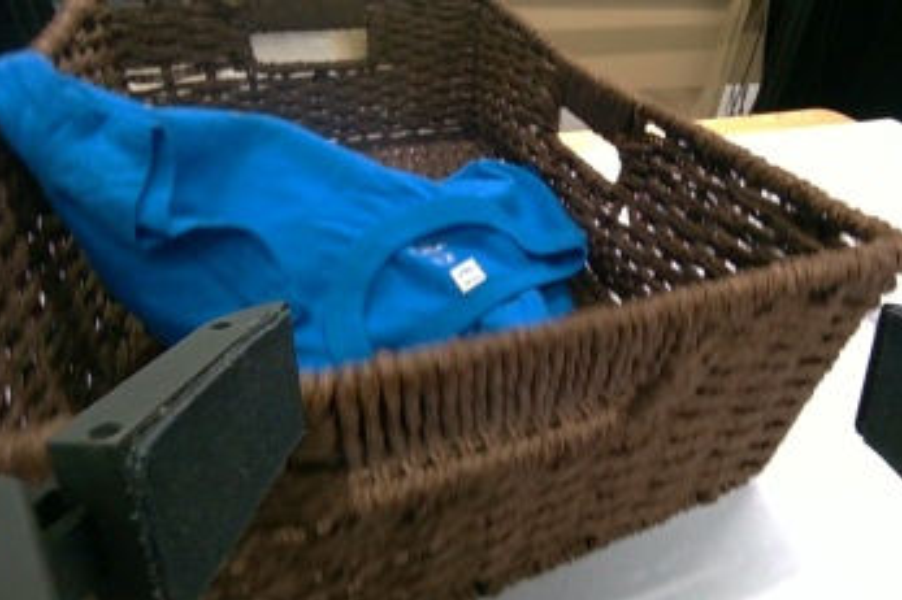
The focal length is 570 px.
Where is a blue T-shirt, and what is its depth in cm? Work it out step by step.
Location: (266, 235)
Opposite edges: (43, 184), (570, 307)
Span in the image = √((570 − 43)² + (307 − 184)²) = 541 px
True span ≈ 22.3 cm
Depth = focal length × true span / span in the image = 570 × 22.3 / 541 = 23.5 cm
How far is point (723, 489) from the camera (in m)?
0.24
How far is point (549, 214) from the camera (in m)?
0.33
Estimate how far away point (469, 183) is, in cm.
32.6
